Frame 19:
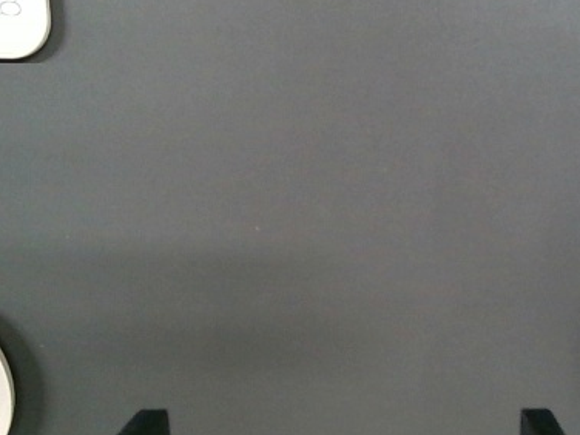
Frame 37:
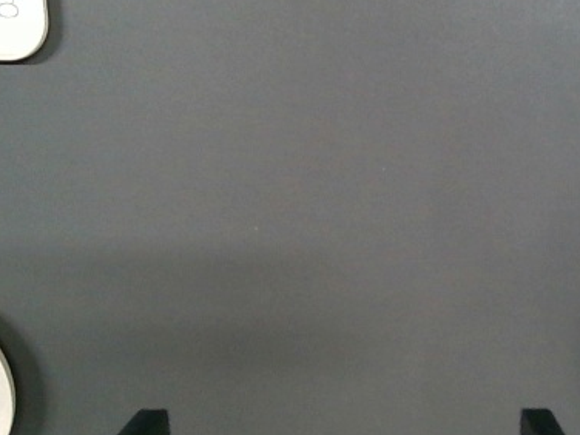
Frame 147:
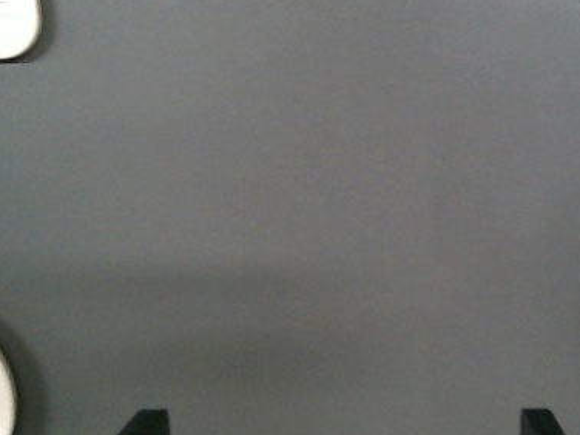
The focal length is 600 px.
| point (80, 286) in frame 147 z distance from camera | 23 inches. |
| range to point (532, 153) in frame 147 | 18 inches. |
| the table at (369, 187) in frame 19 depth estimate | 20 inches. |
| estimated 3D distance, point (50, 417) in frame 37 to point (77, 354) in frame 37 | 3 inches. |
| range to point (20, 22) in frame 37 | 21 inches. |
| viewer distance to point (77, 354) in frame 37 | 24 inches. |
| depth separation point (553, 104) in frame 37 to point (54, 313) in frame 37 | 5 inches. |
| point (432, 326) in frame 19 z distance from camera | 21 inches. |
